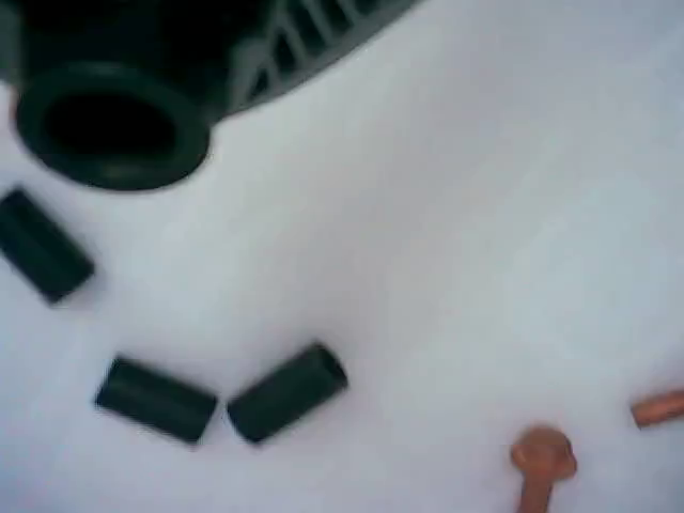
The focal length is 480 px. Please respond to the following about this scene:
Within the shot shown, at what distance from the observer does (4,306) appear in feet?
0.878

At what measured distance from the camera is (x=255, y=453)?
0.856 ft

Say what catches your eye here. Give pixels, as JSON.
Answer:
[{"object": "black sleeve", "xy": [45, 248]}]
